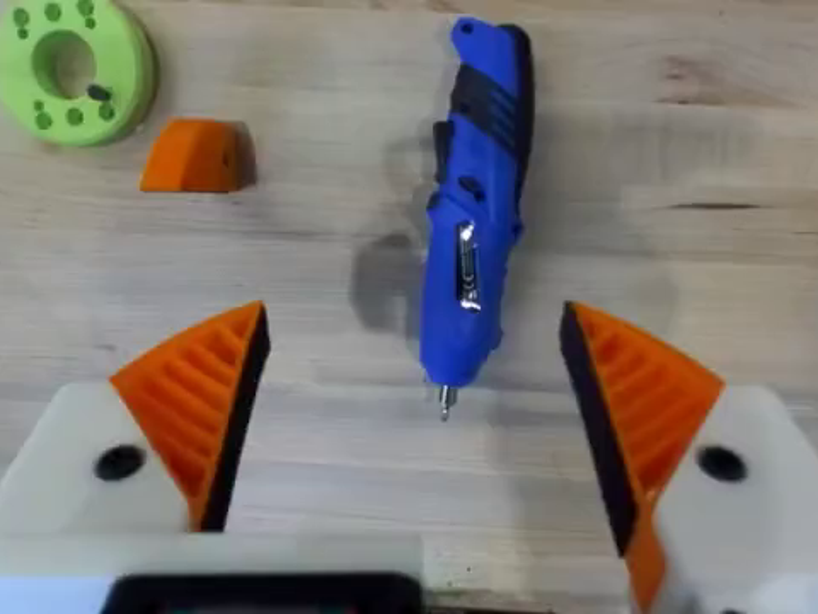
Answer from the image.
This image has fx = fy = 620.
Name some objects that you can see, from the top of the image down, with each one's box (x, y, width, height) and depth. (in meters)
- blue electric screwdriver: [421, 17, 114, 403], 0.335 m
- orange plastic piece: [140, 118, 102, 75], 0.306 m

